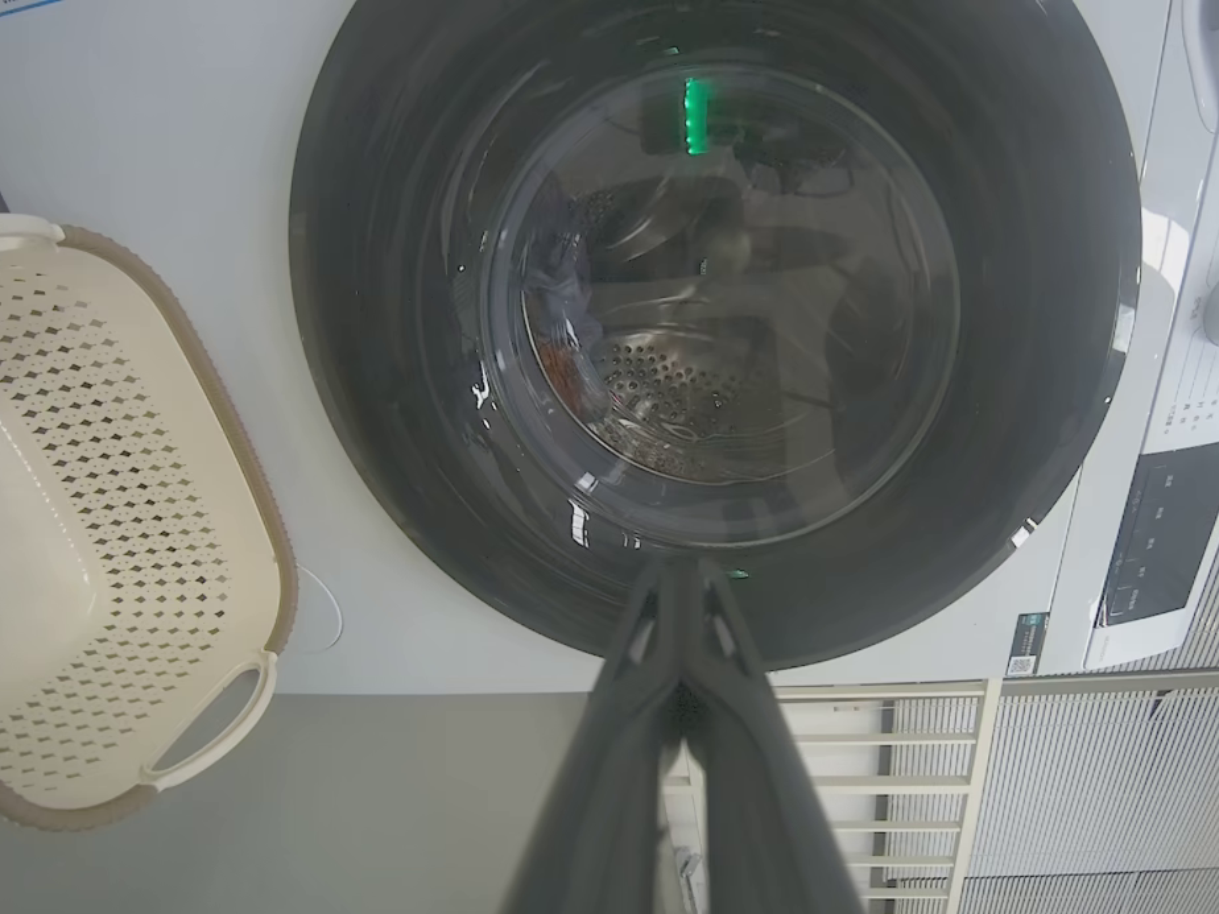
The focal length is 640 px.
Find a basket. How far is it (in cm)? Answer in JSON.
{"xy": [74, 565], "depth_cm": 41.5}
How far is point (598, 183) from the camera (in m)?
0.37
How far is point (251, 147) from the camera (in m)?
0.34
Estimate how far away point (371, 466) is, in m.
0.39
